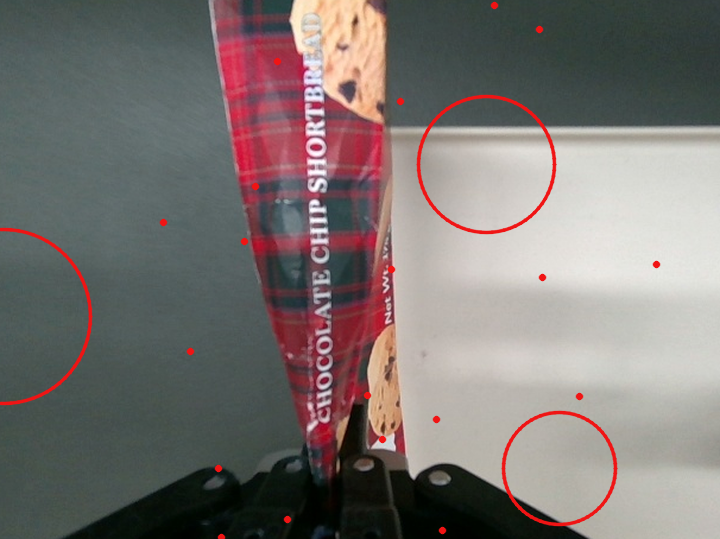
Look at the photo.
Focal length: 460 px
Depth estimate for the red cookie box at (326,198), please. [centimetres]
9.8
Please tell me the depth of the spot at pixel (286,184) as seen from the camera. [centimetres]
9.7
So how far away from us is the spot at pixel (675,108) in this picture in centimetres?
25.1
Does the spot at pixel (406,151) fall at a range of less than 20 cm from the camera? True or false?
False.
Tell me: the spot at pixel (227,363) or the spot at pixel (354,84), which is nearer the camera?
spot at pixel (354,84)
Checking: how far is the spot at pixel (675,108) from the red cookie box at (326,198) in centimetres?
24.9
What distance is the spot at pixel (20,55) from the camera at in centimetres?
26.7
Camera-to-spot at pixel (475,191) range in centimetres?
26.1
